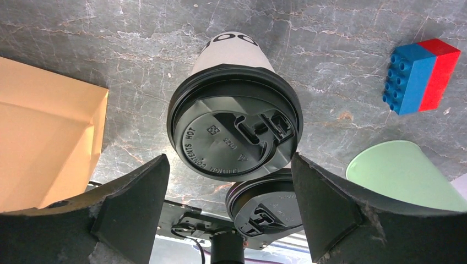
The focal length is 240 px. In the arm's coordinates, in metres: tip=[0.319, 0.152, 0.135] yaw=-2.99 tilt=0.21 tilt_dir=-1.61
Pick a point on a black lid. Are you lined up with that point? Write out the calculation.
Black lid: at (235, 117)
Spot straight below the gripper: (229, 150)
Error right in the picture: about 0.004 m
Error up in the picture: about 0.027 m
Picture right, in the arm's axes = (cos(yaw), sin(yaw)) = (cos(-2.99), sin(-2.99)) = (-0.989, -0.151)
Picture up, in the arm's axes = (-sin(yaw), cos(yaw)) = (0.151, -0.989)
Move = error right * picture right + error up * picture up = 0.004 * (-0.989, -0.151) + 0.027 * (0.151, -0.989) = (0.000, -0.027) m
Goal = tip + move = (0.319, 0.152) + (0.000, -0.027) = (0.319, 0.125) m
Length of the move = sqrt(0.000^2 + (-0.027)^2) = 0.027 m
Lined up (within 0.02 m)? 0.027 >= 0.02, so no
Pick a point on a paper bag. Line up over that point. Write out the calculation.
Paper bag: at (52, 105)
Spot straight below the gripper: (229, 150)
Error right in the picture: about -0.158 m
Error up in the picture: about -0.009 m (measured parallel to the ground, though from here the point appears above the landing spot)
Picture right, in the arm's axes = (cos(yaw), sin(yaw)) = (cos(-2.99), sin(-2.99)) = (-0.989, -0.151)
Picture up, in the arm's axes = (-sin(yaw), cos(yaw)) = (0.151, -0.989)
Move = error right * picture right + error up * picture up = -0.158 * (-0.989, -0.151) + (-0.009) * (0.151, -0.989) = (0.155, 0.033) m
Goal = tip + move = (0.319, 0.152) + (0.155, 0.033) = (0.474, 0.185) m
Length of the move = sqrt(0.155^2 + 0.033^2) = 0.158 m
Lined up before the move (within 0.02 m)? 0.158 >= 0.02, so no
